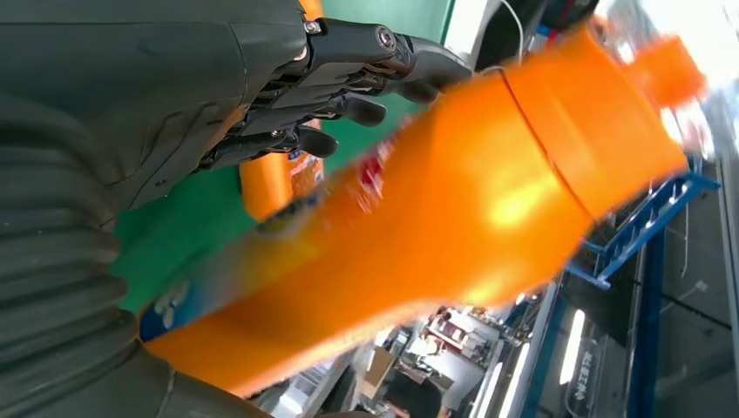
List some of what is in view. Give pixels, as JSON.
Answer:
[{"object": "blurred bottle", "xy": [454, 210]}]

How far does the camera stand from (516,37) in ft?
3.454
